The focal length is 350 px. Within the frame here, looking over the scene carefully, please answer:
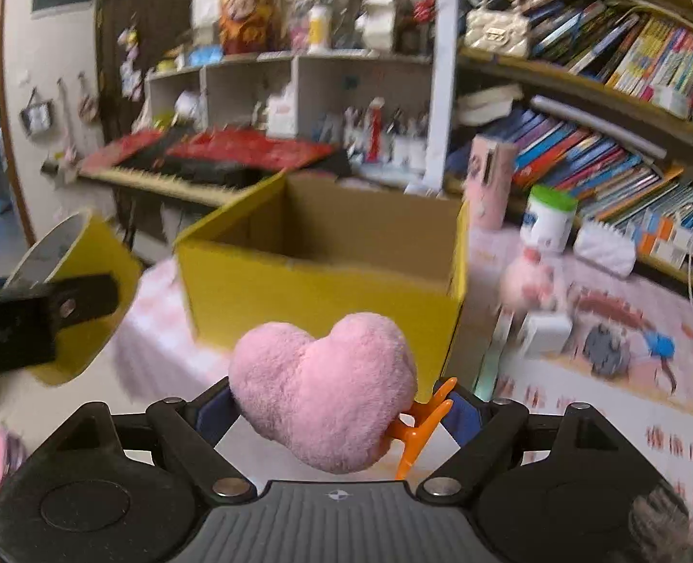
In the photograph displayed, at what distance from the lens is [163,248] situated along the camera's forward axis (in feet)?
6.46

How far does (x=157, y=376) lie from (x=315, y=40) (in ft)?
2.74

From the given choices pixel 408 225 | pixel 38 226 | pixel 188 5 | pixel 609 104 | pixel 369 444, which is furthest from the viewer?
pixel 38 226

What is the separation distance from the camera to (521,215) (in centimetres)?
66.2

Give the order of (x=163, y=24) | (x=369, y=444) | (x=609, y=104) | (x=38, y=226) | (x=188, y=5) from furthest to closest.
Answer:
1. (x=38, y=226)
2. (x=163, y=24)
3. (x=188, y=5)
4. (x=609, y=104)
5. (x=369, y=444)

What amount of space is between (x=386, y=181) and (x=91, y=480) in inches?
33.38

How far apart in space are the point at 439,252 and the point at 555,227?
261 mm

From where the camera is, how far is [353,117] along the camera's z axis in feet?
3.08

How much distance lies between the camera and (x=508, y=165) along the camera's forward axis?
1.844 ft

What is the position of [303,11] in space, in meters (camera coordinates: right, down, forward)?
(-0.126, -0.842, 0.883)

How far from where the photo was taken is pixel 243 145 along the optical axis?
2.730 ft

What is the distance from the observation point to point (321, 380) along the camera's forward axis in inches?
4.10

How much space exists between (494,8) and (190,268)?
70.7 centimetres

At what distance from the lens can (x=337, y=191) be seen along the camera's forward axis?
44.7 centimetres

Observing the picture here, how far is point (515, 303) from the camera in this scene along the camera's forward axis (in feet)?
1.18

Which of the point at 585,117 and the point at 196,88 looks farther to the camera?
the point at 196,88

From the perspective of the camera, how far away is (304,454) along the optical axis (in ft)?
0.33

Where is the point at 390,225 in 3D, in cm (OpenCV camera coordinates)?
(5.5, -7.1, 45.0)

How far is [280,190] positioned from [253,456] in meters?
0.32

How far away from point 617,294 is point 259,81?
127.7 cm

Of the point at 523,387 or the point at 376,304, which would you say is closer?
the point at 376,304

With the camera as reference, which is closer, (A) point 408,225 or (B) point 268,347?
(B) point 268,347

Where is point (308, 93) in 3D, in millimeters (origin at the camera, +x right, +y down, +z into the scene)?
(-101, -522, 895)
